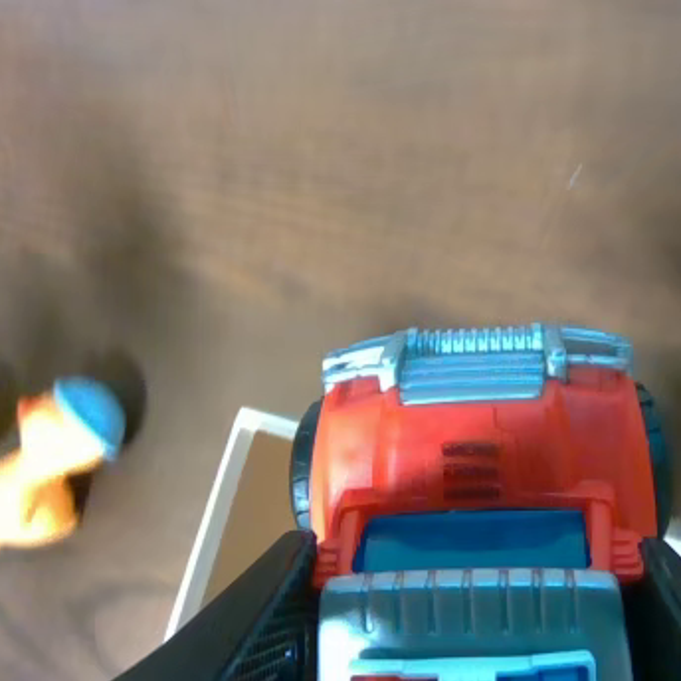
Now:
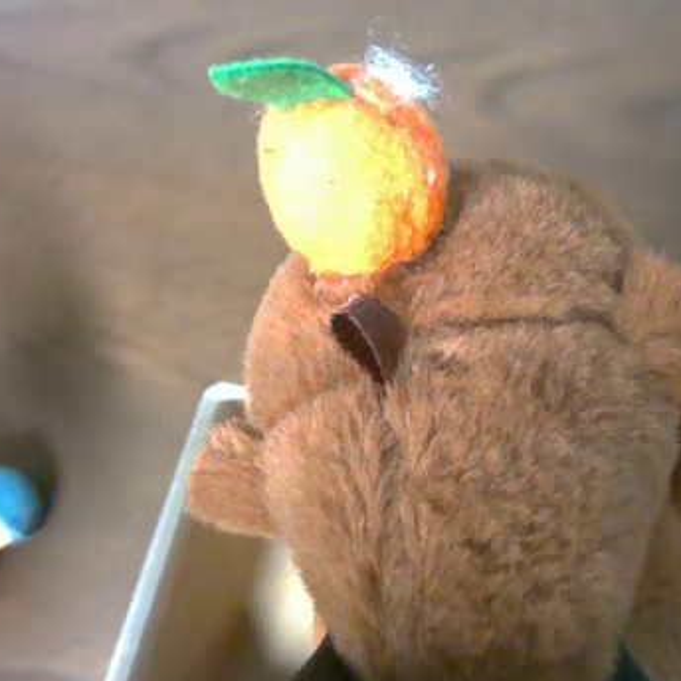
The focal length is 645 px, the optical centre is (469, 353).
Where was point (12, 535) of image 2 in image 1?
[105, 446]
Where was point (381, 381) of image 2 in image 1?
moved
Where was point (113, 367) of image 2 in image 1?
[189, 275]
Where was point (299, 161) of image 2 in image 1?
moved
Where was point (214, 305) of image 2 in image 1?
[287, 202]
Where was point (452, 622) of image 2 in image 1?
moved
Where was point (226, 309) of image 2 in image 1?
[299, 205]
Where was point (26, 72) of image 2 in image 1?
out of view
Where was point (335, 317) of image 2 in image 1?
moved
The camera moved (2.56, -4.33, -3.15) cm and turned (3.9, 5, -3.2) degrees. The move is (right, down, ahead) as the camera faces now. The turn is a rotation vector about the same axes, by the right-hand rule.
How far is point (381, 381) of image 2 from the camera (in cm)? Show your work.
Match in image 1: it moved, so can't triangulate
Depth by eye ≈ 7.1 cm
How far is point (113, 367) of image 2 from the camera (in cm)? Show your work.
Match in image 1: (189, 275)
Lens distortion: small
Corrected for the turn = (189, 275) rotated by (-3.9, -5, 3.2) degrees = (125, 299)
Disparity in y = 299 - 367 = -68 px
Pixels from centre = 299 - 353 = -54 px
Depth = (focal length * move down - pixels from centre * move ahead) / disparity = (645 * (-4.33) - (-54) * (-3.15)) / (-68) = (-2792.85 - 170.1) / (-68) = -2962.95 / (-68) = 43.6 cm
